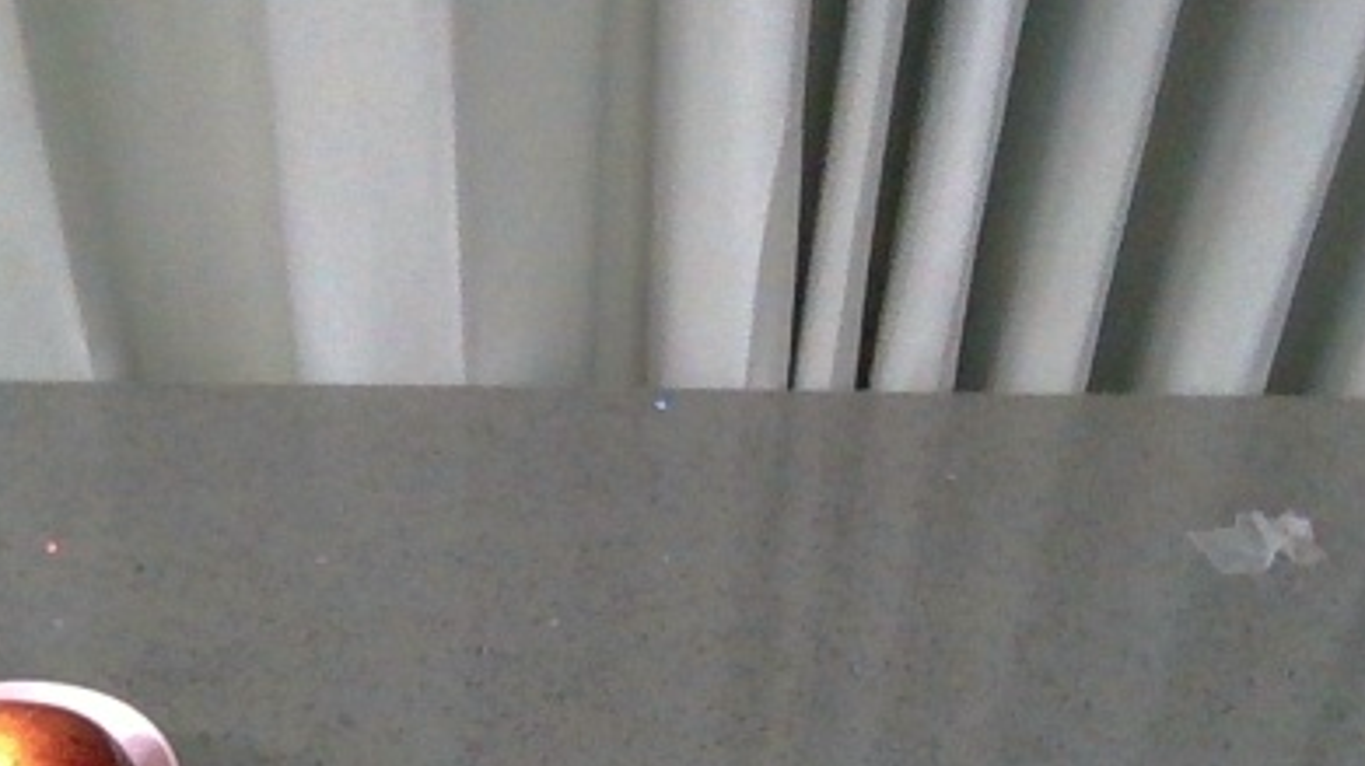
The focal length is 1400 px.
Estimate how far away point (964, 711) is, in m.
0.495
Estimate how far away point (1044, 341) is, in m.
0.695
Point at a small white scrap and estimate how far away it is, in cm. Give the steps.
Location: (1247, 543)
Edge pixels: (1195, 542), (1317, 542)
Apparent size = 1317 - 1195 = 122 px
Actual size ≈ 5.3 cm
Distance from the camera = focal length × actual size / apparent size = 1400 × 5.3 / 122 = 60.8 cm
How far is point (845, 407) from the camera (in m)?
0.720
